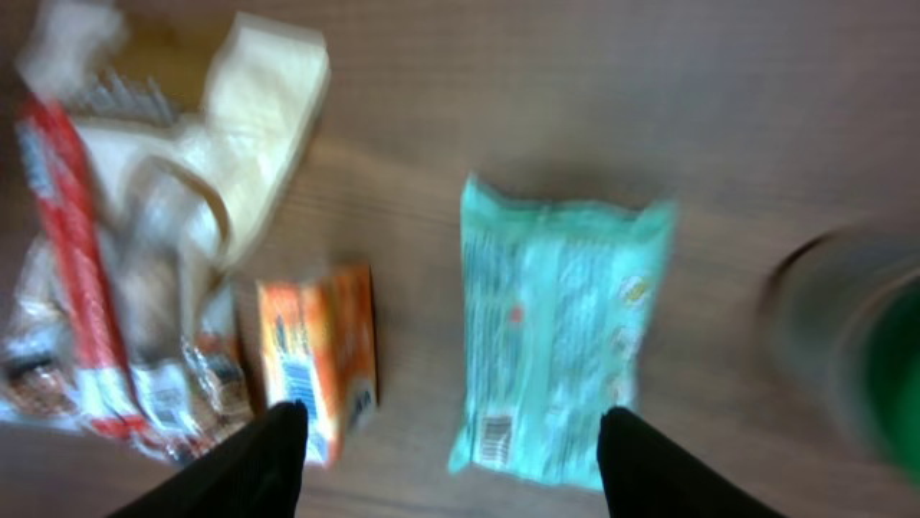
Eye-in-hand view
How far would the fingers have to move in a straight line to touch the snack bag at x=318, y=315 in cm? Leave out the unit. 9.7
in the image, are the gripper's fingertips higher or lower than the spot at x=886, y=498 higher
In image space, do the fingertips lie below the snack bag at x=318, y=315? yes
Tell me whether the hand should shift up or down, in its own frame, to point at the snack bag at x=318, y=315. down
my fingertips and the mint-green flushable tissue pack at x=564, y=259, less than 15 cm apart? yes
